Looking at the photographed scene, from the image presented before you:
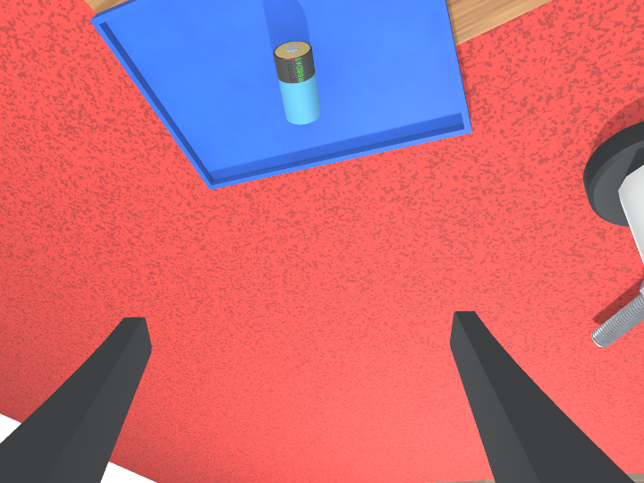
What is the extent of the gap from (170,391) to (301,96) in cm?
66.8

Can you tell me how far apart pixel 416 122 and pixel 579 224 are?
0.582ft

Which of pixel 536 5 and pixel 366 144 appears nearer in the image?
pixel 536 5

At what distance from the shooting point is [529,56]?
0.319 metres

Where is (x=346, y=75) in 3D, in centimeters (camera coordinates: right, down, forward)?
(1.7, -11.8, 34.3)

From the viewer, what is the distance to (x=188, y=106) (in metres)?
0.384

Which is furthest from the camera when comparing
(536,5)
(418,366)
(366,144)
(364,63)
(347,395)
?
(347,395)

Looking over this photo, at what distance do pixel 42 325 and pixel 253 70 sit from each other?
581mm

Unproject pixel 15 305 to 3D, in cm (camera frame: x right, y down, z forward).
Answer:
(-43.8, 9.1, 69.2)

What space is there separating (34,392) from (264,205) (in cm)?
77.8

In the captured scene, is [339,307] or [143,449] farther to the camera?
[143,449]

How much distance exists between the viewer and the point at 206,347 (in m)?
0.696

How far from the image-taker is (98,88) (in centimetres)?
39.1

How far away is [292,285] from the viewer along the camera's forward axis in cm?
55.1

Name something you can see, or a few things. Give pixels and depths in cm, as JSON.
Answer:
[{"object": "bolt", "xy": [621, 322], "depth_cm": 47.5}, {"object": "battery", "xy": [298, 81], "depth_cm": 32.4}, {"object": "tray", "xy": [235, 90], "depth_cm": 36.7}]

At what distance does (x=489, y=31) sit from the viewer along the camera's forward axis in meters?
0.311

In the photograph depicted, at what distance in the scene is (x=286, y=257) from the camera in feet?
1.688

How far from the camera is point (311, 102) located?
0.339 meters
